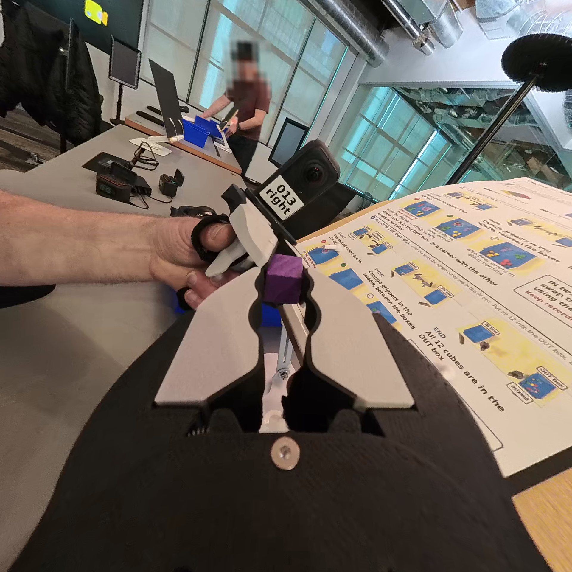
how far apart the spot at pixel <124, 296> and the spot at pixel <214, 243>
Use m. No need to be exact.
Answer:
0.30
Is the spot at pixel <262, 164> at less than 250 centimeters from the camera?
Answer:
No
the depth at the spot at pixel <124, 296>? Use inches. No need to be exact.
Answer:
15
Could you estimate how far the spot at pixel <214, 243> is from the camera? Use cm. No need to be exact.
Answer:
17
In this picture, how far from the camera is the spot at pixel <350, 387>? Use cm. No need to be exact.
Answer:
7
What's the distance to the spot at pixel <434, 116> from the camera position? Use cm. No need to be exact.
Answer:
466
